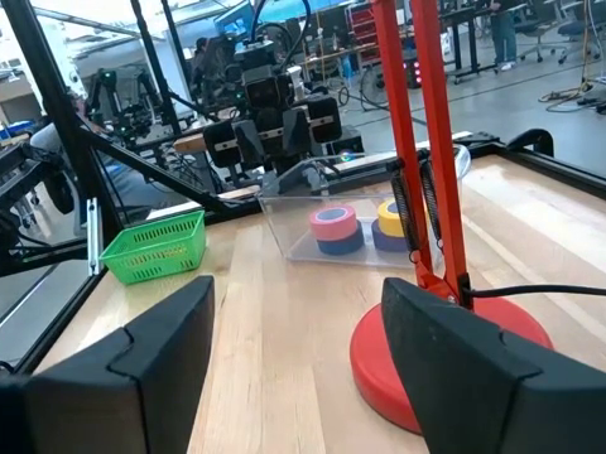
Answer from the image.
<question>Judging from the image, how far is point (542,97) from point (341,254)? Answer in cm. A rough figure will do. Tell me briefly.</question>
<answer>roughly 433 centimetres</answer>
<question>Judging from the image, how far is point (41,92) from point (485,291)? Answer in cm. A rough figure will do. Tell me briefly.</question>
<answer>roughly 71 centimetres</answer>
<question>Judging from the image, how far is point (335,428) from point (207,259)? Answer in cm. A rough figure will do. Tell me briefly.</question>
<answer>roughly 38 centimetres</answer>
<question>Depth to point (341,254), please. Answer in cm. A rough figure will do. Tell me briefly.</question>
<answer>Roughly 51 centimetres.</answer>
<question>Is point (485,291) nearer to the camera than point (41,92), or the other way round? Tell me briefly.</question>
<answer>It's point (485,291).</answer>
